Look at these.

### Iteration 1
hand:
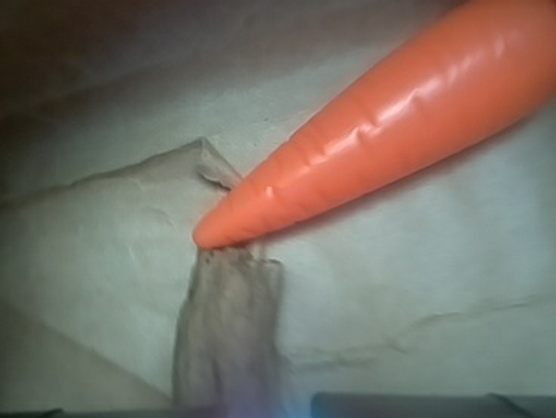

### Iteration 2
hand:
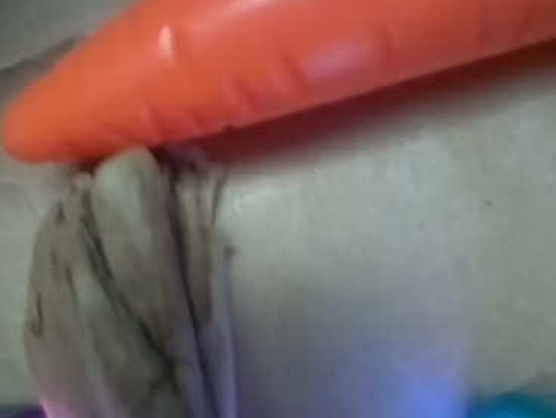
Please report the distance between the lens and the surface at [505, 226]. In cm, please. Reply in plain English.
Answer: Roughly 6.7 centimetres.
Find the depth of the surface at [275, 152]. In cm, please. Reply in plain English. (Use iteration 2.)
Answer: The depth is 6.9 centimetres.
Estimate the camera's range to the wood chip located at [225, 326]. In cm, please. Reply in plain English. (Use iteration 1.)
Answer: It's 12.6 centimetres away.
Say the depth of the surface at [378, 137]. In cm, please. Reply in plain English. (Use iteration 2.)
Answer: 6.9 centimetres, roughly.
